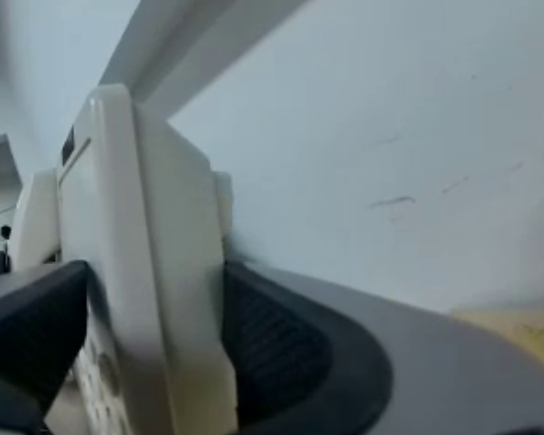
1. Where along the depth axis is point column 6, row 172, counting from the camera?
Roughly 215.9 inches.
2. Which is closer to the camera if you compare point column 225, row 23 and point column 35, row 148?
Point column 225, row 23.
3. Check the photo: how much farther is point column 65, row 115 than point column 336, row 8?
Roughly 19.8 inches.
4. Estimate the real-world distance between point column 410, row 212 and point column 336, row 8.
Roughly 13.5 inches.
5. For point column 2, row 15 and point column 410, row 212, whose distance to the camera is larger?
Point column 2, row 15.
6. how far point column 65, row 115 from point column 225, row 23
Roughly 34.0 inches.
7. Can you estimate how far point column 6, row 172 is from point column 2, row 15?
Roughly 276.0 inches.
